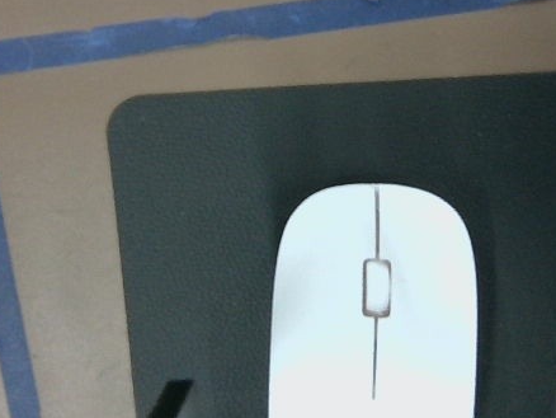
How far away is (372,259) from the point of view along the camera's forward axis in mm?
173

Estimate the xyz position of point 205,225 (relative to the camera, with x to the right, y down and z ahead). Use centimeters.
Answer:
(-2.2, 0.5, 18.7)

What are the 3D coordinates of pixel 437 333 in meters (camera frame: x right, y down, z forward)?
(0.047, 0.037, 0.174)

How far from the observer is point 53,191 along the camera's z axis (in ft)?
0.620

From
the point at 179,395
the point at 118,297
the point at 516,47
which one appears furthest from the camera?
the point at 118,297

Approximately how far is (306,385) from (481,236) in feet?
0.230

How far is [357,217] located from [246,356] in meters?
0.058

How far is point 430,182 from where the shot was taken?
17.9 cm

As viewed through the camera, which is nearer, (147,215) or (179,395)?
(179,395)

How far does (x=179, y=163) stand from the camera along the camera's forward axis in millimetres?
184

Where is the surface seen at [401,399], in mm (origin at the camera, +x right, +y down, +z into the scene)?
(37, 57, 178)

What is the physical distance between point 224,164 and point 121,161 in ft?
0.103

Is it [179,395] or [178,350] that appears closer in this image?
[179,395]

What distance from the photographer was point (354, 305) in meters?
0.175

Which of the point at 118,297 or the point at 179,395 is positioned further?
the point at 118,297

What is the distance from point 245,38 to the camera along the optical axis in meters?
0.177

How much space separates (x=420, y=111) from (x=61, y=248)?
119 millimetres

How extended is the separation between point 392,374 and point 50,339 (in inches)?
4.26

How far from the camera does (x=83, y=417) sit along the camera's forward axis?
0.658 ft

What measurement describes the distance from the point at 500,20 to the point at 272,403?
0.441 feet

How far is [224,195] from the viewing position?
0.606 feet

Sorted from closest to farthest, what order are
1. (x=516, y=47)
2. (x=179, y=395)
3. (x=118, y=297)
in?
1. (x=179, y=395)
2. (x=516, y=47)
3. (x=118, y=297)

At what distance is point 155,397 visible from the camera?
19.6cm
